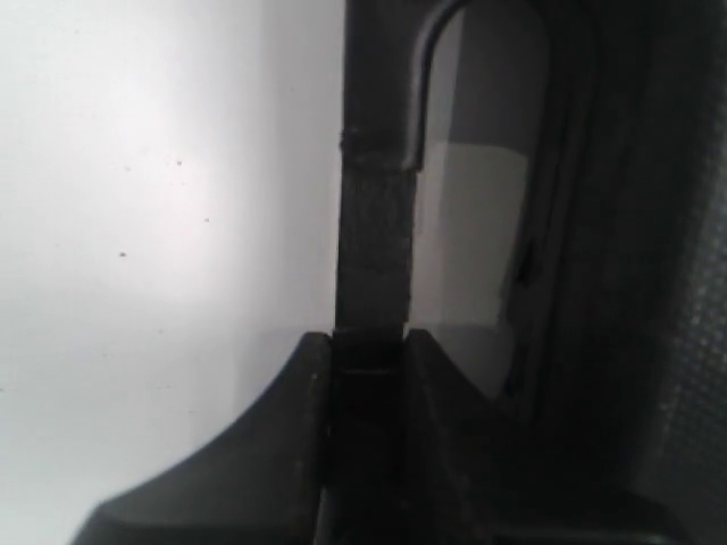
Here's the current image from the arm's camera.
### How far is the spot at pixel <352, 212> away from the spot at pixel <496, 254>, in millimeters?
Straight line: 46 mm.

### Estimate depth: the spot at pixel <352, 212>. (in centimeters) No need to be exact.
Estimated at 11 cm.

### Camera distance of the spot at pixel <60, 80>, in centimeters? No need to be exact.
Depth: 13 cm.

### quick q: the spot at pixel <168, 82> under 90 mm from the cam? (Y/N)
N

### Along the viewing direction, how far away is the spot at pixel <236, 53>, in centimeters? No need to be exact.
Depth: 12 cm.

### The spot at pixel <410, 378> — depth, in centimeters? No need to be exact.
About 10 cm from the camera.

